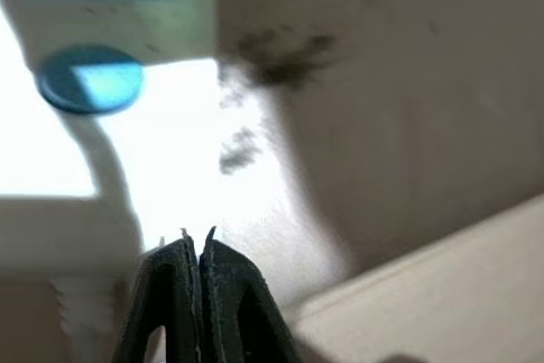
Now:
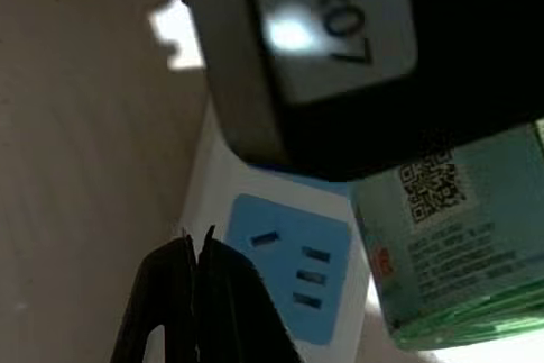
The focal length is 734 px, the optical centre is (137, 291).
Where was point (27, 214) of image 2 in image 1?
out of view
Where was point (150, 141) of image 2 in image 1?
out of view
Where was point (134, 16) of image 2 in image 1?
out of view
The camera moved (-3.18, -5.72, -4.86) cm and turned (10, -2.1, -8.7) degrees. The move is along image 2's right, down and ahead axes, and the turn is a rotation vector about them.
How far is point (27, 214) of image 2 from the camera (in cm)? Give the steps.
Same point in image 1: out of view, so can't triangulate
Estimated depth ≈ 22.8 cm
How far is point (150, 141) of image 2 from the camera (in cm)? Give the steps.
Same point in image 1: out of view, so can't triangulate
Estimated depth ≈ 23.6 cm
